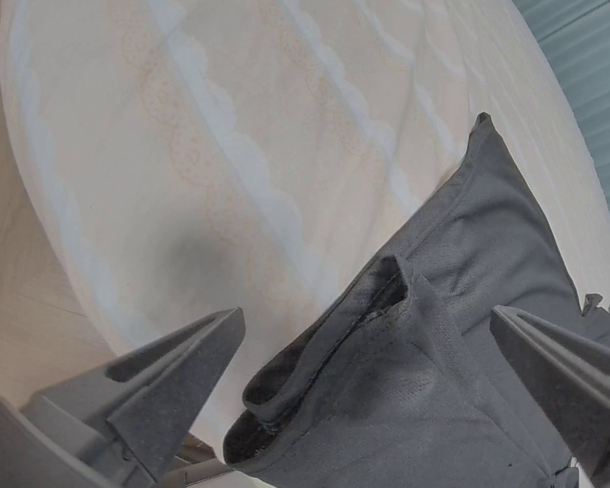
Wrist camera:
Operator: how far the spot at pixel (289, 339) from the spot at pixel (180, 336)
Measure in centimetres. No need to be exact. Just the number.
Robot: 5
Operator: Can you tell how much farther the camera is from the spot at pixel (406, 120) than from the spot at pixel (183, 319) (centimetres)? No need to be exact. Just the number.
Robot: 6
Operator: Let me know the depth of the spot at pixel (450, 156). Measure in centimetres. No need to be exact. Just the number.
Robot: 18
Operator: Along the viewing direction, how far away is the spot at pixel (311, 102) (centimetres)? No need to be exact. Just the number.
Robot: 13
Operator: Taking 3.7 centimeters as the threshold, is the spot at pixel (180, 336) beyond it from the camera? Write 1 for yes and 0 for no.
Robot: 1
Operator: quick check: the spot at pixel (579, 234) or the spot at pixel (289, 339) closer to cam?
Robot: spot at pixel (289, 339)
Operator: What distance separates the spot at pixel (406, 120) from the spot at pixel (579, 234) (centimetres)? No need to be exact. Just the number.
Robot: 49
